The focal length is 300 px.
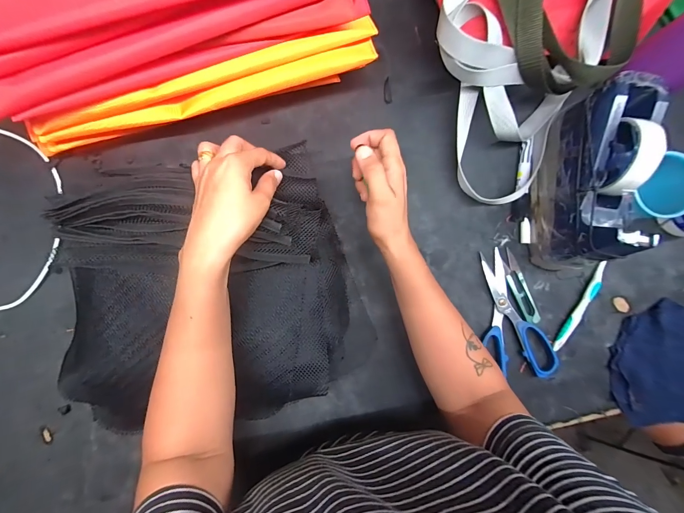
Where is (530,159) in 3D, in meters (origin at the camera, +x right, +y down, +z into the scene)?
(0.254, -0.131, 0.410)

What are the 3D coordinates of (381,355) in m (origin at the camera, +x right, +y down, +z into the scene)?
(0.051, 0.130, 0.398)

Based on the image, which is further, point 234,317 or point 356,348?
point 356,348

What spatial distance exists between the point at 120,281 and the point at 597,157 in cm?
55.4

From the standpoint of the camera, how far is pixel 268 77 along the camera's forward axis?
36.0 cm

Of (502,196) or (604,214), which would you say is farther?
(502,196)

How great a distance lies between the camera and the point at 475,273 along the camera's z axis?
0.413m

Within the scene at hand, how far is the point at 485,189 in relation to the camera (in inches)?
16.45

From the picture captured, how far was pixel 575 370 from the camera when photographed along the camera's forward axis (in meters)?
0.408

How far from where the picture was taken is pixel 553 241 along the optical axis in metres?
0.376

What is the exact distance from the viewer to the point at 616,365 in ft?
1.344

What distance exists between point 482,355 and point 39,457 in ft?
1.754

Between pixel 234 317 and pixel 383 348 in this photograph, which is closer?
pixel 234 317

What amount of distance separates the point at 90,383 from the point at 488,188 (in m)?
0.554

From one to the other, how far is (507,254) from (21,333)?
628 millimetres

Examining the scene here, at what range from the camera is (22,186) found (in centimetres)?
39.0

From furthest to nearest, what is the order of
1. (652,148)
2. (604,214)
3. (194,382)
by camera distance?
(604,214) > (652,148) > (194,382)

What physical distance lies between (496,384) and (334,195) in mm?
292

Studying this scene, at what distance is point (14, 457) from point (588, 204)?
731 mm

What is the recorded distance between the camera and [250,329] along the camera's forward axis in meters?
0.356

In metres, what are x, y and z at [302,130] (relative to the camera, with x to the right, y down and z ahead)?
(-0.053, -0.172, 0.416)

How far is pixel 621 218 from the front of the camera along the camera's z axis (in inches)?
13.51

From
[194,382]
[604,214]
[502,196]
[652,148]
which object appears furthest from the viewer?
[502,196]
